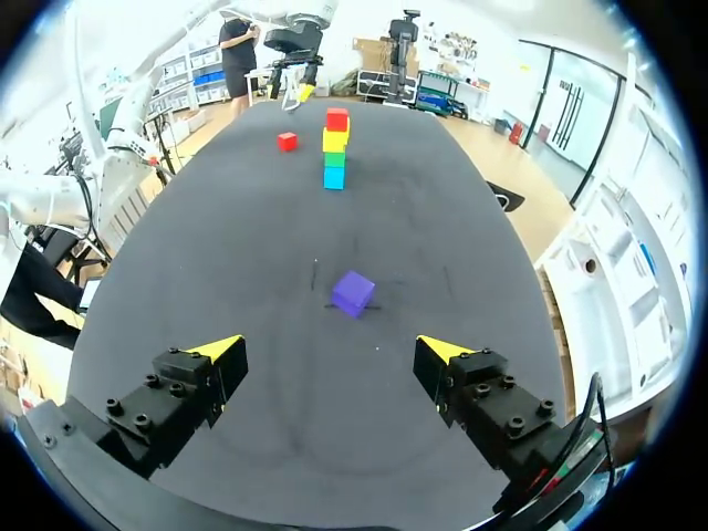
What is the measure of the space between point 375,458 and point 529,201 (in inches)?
104.50

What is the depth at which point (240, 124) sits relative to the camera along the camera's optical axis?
1.846ft

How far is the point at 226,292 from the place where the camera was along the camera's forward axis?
0.784 feet

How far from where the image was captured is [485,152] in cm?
238.1

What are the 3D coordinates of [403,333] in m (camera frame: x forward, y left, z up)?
(0.219, -0.062, -0.075)

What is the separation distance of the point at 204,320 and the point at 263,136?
18.09 inches

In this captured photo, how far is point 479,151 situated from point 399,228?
2.986 m

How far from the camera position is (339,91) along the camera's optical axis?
10.586 feet

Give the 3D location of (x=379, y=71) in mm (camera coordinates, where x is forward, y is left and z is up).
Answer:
(2537, -569, 2701)

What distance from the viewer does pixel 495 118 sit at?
3177mm

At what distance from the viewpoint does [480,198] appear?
37.1 cm

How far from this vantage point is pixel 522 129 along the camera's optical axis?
2730mm

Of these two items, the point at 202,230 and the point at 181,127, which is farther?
the point at 181,127

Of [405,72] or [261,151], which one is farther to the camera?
[405,72]

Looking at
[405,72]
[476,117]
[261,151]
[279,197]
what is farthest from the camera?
[476,117]

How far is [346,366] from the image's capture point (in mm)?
197

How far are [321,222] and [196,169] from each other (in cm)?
33.4

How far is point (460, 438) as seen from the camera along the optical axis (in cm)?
14.8

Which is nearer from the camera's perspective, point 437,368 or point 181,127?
point 437,368

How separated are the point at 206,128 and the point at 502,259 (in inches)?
143.48

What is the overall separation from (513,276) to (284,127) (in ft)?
1.949

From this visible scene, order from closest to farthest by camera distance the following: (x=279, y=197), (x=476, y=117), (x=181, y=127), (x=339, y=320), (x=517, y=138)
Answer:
(x=339, y=320) → (x=279, y=197) → (x=181, y=127) → (x=517, y=138) → (x=476, y=117)

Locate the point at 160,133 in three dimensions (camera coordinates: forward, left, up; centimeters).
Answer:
(106.9, 122.6, 85.8)
